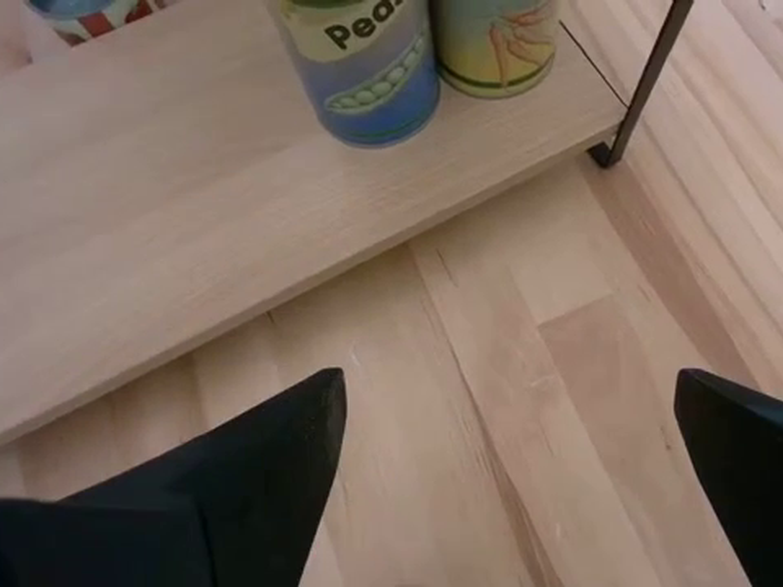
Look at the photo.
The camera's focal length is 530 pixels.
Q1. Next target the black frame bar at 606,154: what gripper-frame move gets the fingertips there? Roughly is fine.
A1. 7 cm right / 3 cm up / 22 cm forward

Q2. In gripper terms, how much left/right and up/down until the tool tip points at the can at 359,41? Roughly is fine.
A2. 5 cm left / 8 cm up

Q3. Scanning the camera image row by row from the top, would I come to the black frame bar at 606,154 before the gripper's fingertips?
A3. yes

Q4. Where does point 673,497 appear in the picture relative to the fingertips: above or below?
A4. below

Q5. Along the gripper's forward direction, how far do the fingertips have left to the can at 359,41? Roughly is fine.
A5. 13 cm

